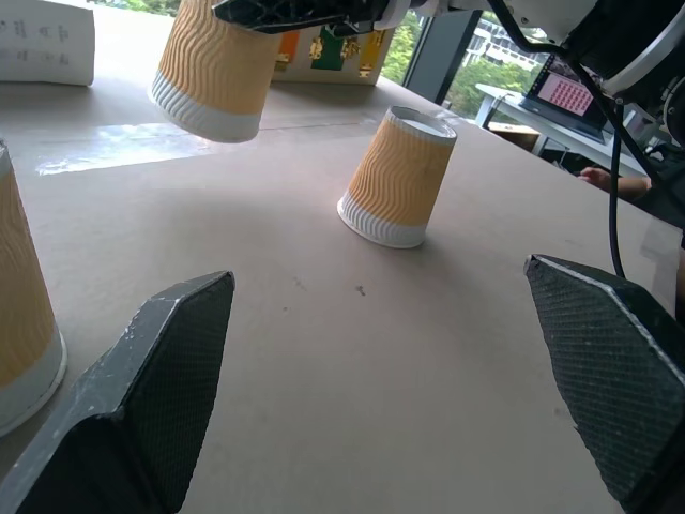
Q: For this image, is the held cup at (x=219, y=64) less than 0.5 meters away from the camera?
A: Yes
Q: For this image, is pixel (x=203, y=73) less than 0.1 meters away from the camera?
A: No
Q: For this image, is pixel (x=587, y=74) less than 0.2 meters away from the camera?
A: No
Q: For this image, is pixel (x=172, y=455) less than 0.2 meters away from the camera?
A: Yes
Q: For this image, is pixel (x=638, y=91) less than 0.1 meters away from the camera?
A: No
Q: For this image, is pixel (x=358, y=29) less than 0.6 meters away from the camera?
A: Yes
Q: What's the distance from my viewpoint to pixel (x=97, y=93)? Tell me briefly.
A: Estimated at 0.355 meters.
